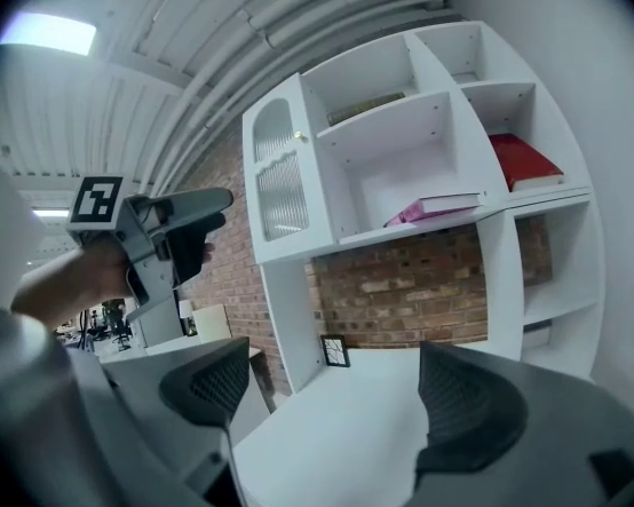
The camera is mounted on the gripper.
Estimate the real-world distance between point (387,369) and point (213,326).
(A) 233.3 cm (B) 438.9 cm (C) 124.0 cm
C
Let me know the depth of point (213,326).
(A) 118.5 cm (B) 83.2 cm
A
the depth at point (232,230)?
(A) 117.2 cm (B) 72.0 cm
A
Guess how far point (330,355) is from the lens.
(A) 23.0 cm (B) 40.5 cm (C) 71.1 cm
C
Guess how far point (411,353) is from the lens.
(A) 30.0 cm (B) 54.6 cm (C) 180.3 cm (D) 99.2 cm
B
Which object, point (387,369) or point (195,318), has more distance to the camera?
(A) point (195,318) (B) point (387,369)
A
